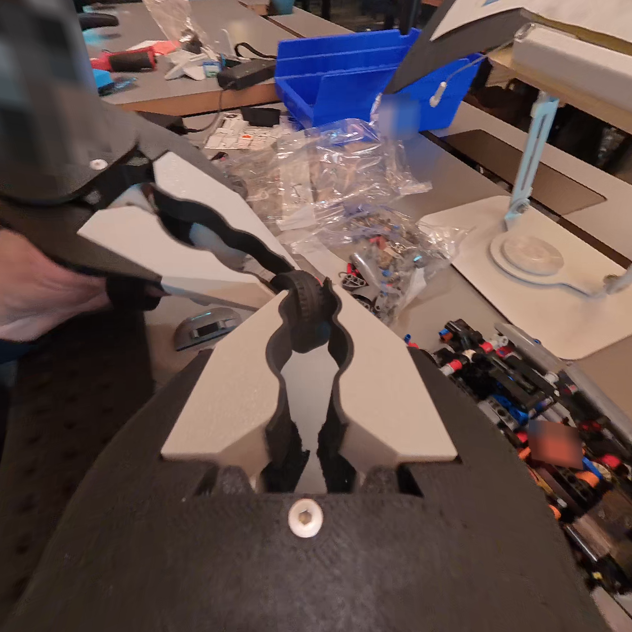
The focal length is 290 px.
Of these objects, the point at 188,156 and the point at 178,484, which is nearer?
the point at 178,484

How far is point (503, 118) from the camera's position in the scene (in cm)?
181.7

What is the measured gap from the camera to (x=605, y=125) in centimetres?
146.7

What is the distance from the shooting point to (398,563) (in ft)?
0.145

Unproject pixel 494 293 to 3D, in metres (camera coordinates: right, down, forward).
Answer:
(0.184, -0.023, 0.305)

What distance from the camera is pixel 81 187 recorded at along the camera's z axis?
0.422 feet

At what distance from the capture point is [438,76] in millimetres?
459

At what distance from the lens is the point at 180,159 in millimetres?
155

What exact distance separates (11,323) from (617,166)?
2.289 meters

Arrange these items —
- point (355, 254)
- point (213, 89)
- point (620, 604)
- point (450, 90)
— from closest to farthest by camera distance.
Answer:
point (620, 604) → point (355, 254) → point (450, 90) → point (213, 89)

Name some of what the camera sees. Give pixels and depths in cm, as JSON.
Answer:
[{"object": "blue bin", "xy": [360, 80], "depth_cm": 42.5}]

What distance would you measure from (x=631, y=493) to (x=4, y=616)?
13.56 inches

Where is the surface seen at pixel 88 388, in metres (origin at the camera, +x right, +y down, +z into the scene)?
(-0.174, 0.056, 0.217)

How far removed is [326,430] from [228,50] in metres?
0.814

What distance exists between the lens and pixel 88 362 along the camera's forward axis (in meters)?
0.229

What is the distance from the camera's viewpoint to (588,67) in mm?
202

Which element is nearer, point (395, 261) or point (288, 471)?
point (288, 471)

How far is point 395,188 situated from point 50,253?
290mm
